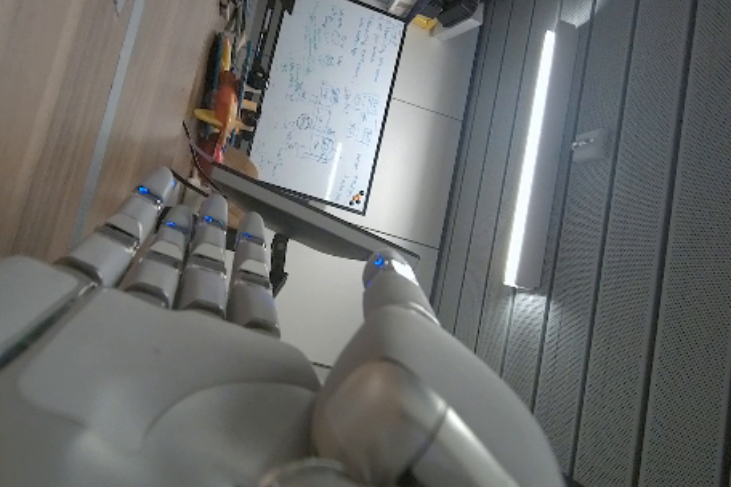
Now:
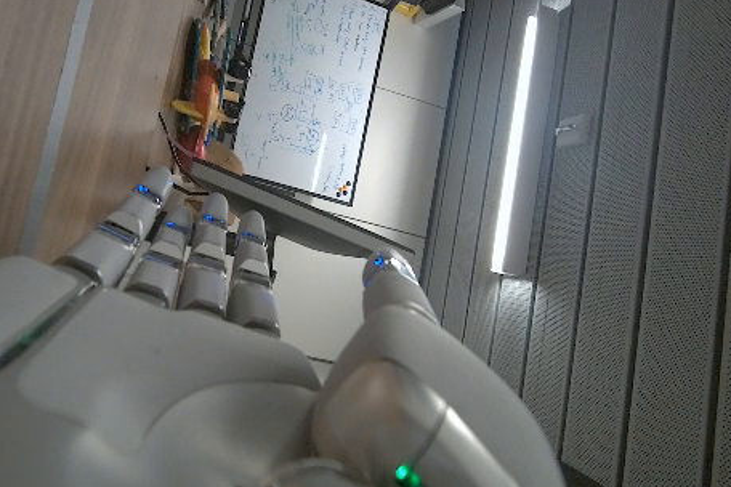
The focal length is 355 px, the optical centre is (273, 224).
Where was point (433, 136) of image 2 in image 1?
[448, 148]
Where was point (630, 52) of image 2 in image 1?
[649, 68]
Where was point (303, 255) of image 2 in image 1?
[315, 262]
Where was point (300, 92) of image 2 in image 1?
[316, 101]
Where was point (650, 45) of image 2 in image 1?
[669, 62]
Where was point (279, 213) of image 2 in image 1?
[288, 215]
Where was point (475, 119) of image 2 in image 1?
[491, 132]
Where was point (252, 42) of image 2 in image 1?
[270, 53]
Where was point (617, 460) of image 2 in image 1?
[631, 476]
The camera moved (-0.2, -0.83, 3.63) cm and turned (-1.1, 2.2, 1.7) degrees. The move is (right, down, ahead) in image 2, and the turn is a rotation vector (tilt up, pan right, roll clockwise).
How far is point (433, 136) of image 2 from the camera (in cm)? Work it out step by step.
Match in image 1: (448, 148)
Lens distortion: small
Corrected for the turn = (448, 148) rotated by (1.1, -2.2, -1.7) degrees = (430, 137)
Shift in x = 430 - 433 = -3 px, too small to triangulate
Depth ≈ 247.0 cm
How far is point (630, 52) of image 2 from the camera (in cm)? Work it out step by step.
Match in image 1: (649, 68)
Lens distortion: small, but non-square pixels can throw off triangulation
Depth ≈ 137.8 cm
